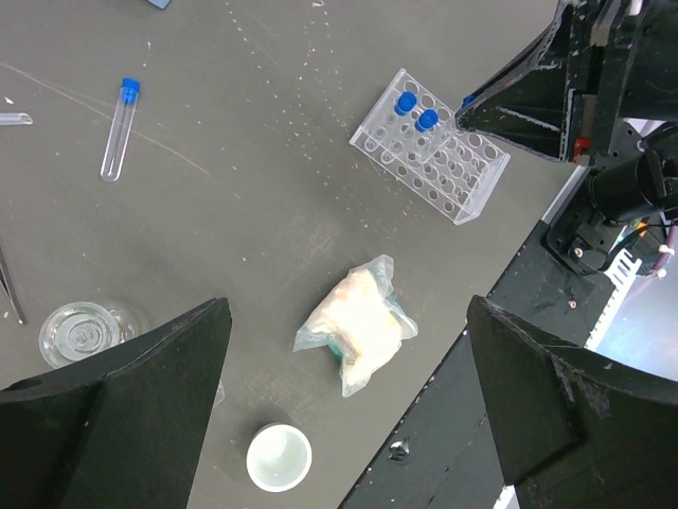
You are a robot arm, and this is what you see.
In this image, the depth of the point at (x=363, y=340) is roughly 32.2 centimetres.
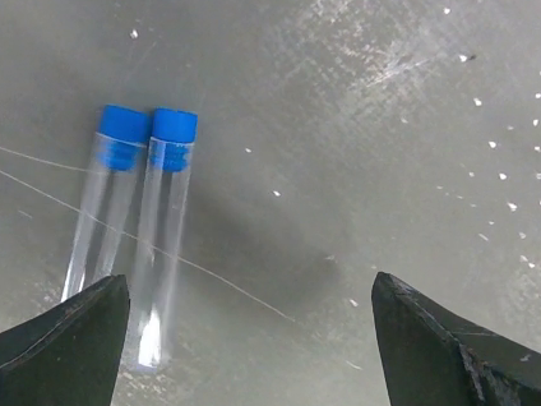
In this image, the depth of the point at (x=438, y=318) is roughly 10.6 centimetres.
